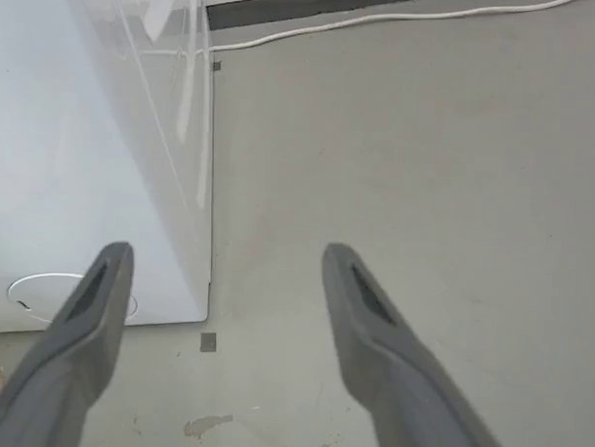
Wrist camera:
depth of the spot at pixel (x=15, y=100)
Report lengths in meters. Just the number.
0.221
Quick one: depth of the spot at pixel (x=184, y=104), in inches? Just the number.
17.1
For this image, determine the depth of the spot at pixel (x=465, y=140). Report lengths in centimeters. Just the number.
62.7
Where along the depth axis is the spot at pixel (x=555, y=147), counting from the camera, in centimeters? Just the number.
61.6
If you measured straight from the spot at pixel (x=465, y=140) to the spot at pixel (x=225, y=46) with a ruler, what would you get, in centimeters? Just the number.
38.7
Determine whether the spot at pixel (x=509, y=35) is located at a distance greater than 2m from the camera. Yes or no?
no
